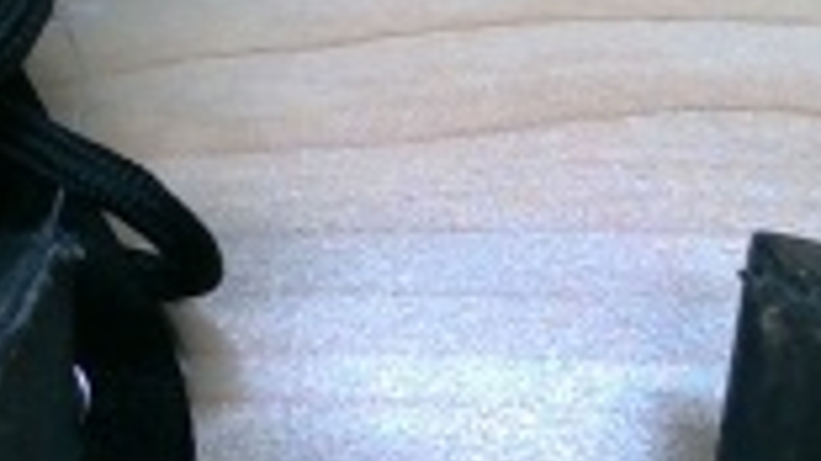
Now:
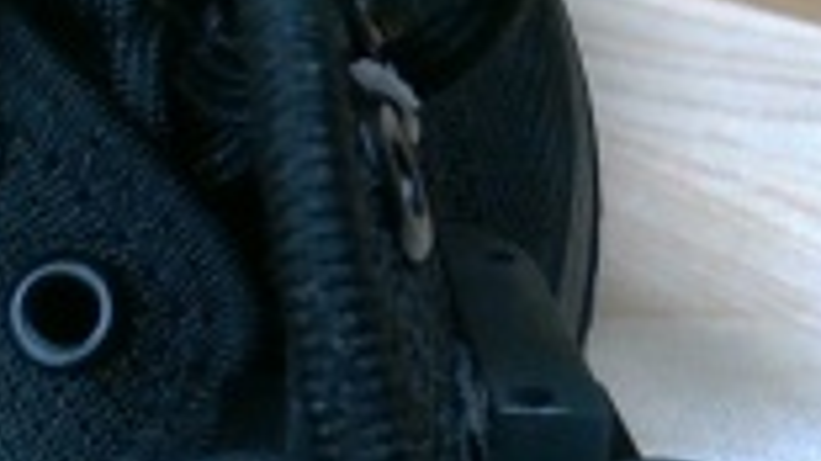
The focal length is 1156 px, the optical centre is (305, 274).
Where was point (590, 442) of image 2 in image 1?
on the gripper
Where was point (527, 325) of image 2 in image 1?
on the gripper
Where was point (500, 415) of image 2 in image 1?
on the gripper
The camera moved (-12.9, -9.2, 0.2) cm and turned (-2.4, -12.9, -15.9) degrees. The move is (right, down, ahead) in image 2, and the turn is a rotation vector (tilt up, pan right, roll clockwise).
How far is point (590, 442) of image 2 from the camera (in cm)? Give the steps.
Same point in image 1: it moves with the camera, so can't triangulate
Depth ≈ 7.8 cm
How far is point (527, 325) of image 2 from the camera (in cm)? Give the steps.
Same point in image 1: it moves with the camera, so can't triangulate
Depth ≈ 9.0 cm
